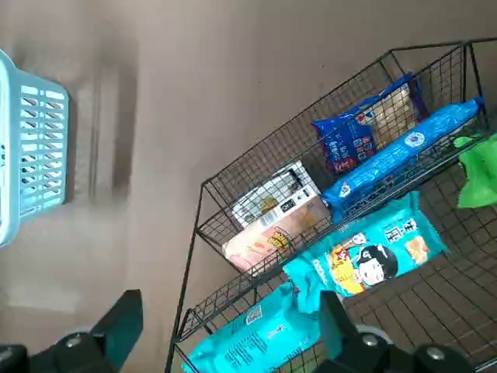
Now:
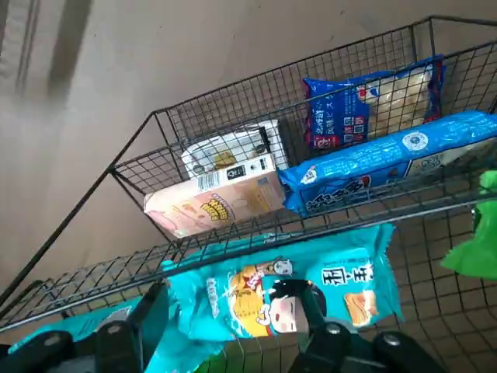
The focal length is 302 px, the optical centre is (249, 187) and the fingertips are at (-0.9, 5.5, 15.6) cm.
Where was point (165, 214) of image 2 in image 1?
[241, 256]
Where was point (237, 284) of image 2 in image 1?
[332, 259]
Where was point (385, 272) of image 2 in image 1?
[424, 222]
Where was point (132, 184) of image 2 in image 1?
[211, 239]
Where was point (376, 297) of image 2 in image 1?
[424, 239]
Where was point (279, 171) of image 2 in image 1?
[320, 194]
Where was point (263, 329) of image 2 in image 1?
[359, 286]
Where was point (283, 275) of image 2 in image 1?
[361, 244]
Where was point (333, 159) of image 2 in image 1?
[358, 173]
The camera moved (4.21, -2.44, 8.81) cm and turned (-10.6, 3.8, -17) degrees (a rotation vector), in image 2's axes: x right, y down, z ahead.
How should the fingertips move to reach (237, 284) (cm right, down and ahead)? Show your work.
Match in image 1: (332, 259)
Lens distortion: small
With the camera's turn undone = (332, 259) rotated by (10.6, -3.8, 17) degrees = (293, 219)
Shift in y = 219 - 284 = -65 px
Pixels from centre = 219 - 187 = 32 px
Depth = (focal length · move down - pixels from centre · move ahead) / shift = (302 · (-2.44) - 32 · 8.81) / (-65) = (-736.88 - 281.92) / (-65) = -1018.8 / (-65) = 15.7 cm
Right of the camera = (x - centre x) · depth / focal length = (237 - 249) · 15.7 / 302 = -0.6 cm
Down from the camera = (y - centre y) · depth / focal length = (284 - 187) · 15.7 / 302 = 5.0 cm
Offset = (right, down, depth) - fingertips = (-0.6, 5.0, 15.7) - (-0.9, 5.5, 15.6) = (0.3, -0.5, 0.1) cm
Would closing now pinch that exact spot? yes
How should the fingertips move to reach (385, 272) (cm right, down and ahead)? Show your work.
Match in image 1: (424, 222)
Lens distortion: small
With the camera's turn undone = (424, 222) rotated by (10.6, -3.8, 17) degrees = (387, 211)
Shift in y = 211 - 272 = -61 px
Pixels from centre = 211 - 187 = 24 px
Depth = (focal length · move down - pixels from centre · move ahead) / shift = (302 · (-2.44) - 24 · 8.81) / (-61) = (-736.88 - 211.44) / (-61) = -948.32 / (-61) = 15.5 cm
Right of the camera = (x - centre x) · depth / focal length = (385 - 249) · 15.5 / 302 = 7.0 cm
Down from the camera = (y - centre y) · depth / focal length = (272 - 187) · 15.5 / 302 = 4.4 cm
Offset = (right, down, depth) - fingertips = (7.0, 4.4, 15.5) - (-0.9, 5.5, 15.6) = (7.9, -1.1, -0.1) cm
Would closing now pinch that exact spot? no
